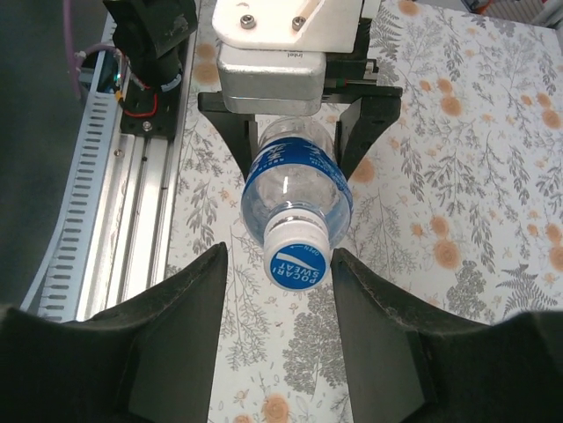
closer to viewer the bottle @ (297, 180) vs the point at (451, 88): The bottle @ (297, 180)
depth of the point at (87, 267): 15.7 in
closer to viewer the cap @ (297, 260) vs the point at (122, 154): The cap @ (297, 260)
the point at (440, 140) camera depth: 21.9 in
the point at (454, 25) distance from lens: 25.8 in
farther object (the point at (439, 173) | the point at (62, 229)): The point at (439, 173)
